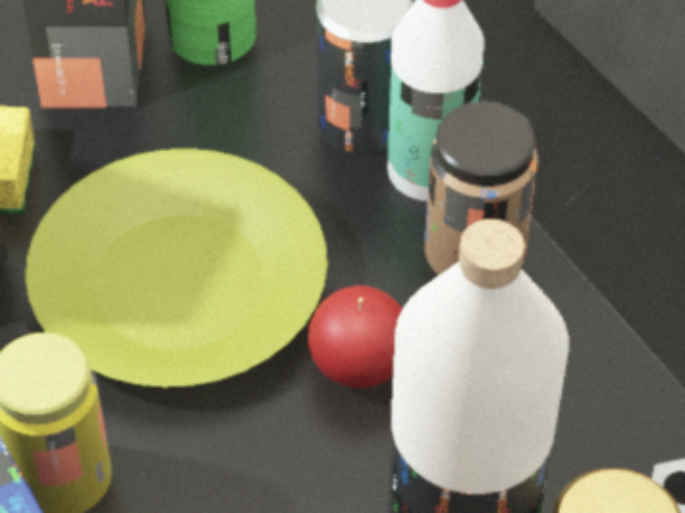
Seen from the camera, the plate at (176, 267) lies at a depth of 126 centimeters.
Seen from the camera, the point at (8, 475) lies at a depth of 104 centimeters.
Seen from the camera, the point at (672, 386) lies at a depth of 121 centimeters.
Seen from the camera, the point at (541, 110) lies at a depth of 244 centimeters.
Seen from the camera, the point at (259, 456) lies at a depth of 118 centimeters.
Seen from the camera, the point at (110, 328) lies at a depth of 123 centimeters.
